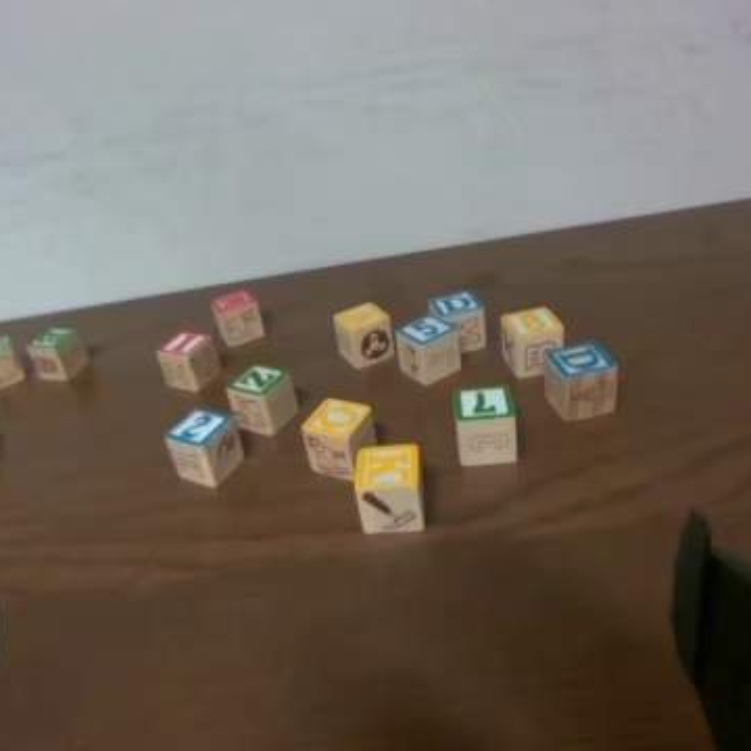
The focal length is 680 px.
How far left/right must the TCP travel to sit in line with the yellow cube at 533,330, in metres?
0.126m right
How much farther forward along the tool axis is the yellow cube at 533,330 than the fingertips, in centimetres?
31.3cm
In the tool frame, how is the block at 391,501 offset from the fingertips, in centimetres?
3.2cm right / 11.8cm down / 19.5cm forward
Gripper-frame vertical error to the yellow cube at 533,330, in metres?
0.076m down
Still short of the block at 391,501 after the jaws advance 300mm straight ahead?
No
